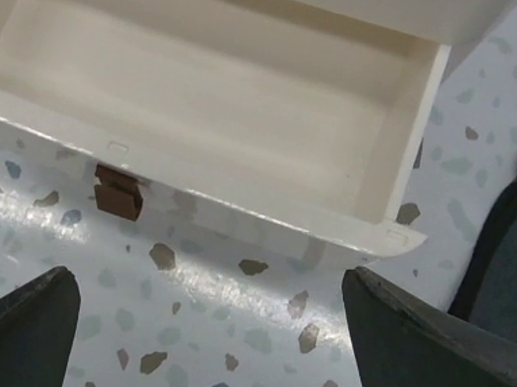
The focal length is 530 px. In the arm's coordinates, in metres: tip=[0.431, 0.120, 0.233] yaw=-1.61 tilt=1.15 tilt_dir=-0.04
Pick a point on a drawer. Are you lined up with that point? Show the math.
Drawer: pixel (278, 109)
Where the gripper would land if lowered vertically: (213, 329)
Gap right in the picture ≈ 0.037 m
Gap up in the picture ≈ 0.116 m
Picture right, in the arm's axes = (cos(yaw), sin(yaw)) = (cos(-1.61), sin(-1.61)) = (-0.039, -0.999)
Picture up, in the arm's axes = (-sin(yaw), cos(yaw)) = (0.999, -0.039)
Move = gap right × picture right + gap up × picture up = 0.037 × (-0.039, -0.999) + 0.116 × (0.999, -0.039) = (0.114, -0.041) m
Target = tip + move = (0.431, 0.120) + (0.114, -0.041) = (0.545, 0.079) m
Length of the move = √(0.114² + (-0.041)²) = 0.121 m
Lined up (within 0.02 m)? 0.121 ≥ 0.02, so no
